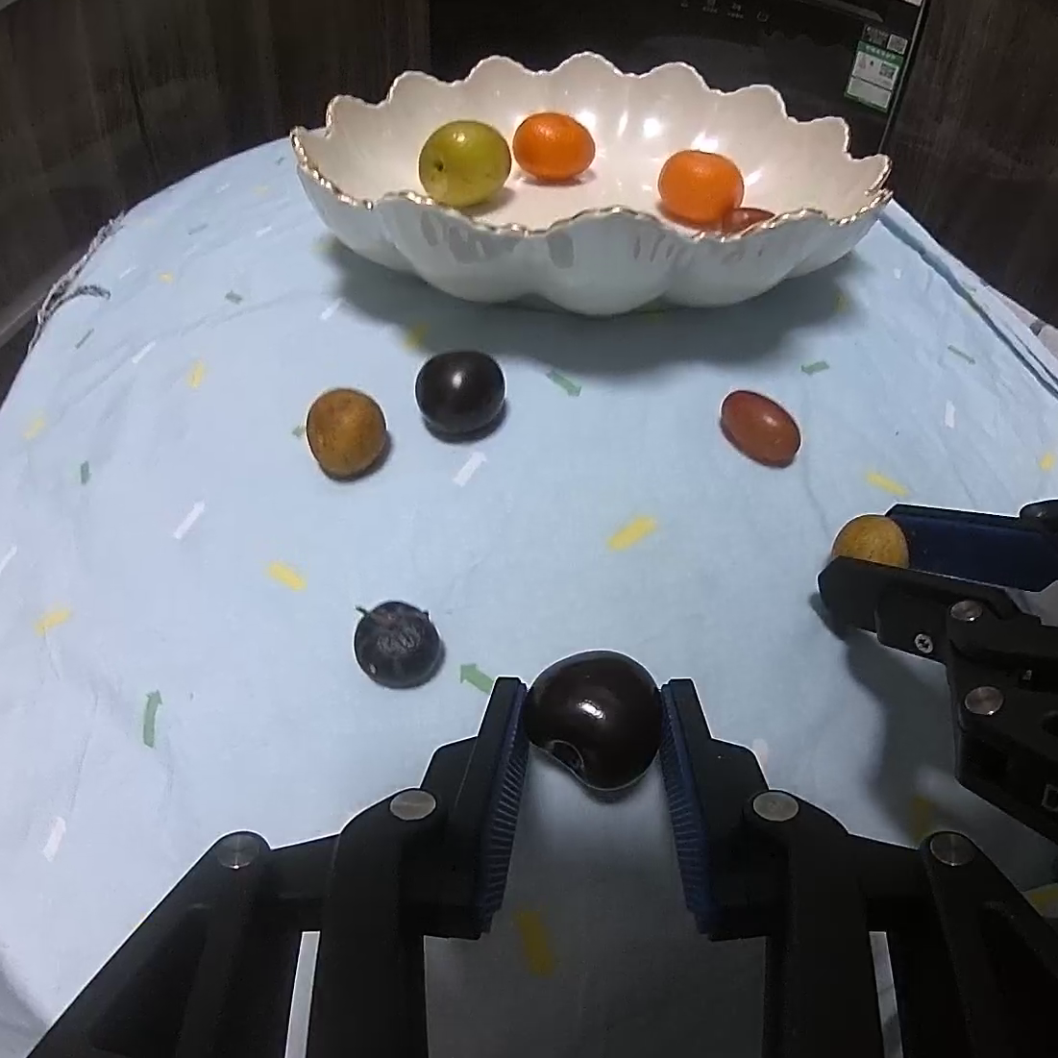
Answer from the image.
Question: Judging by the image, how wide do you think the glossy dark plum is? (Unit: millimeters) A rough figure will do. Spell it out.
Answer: Twenty-eight millimetres

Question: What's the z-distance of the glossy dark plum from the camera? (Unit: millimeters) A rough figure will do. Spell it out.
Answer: One hundred five millimetres

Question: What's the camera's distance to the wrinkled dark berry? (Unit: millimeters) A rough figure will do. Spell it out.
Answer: One hundred thirty-two millimetres

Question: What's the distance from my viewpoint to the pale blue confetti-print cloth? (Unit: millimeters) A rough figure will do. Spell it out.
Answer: One hundred thirty-seven millimetres

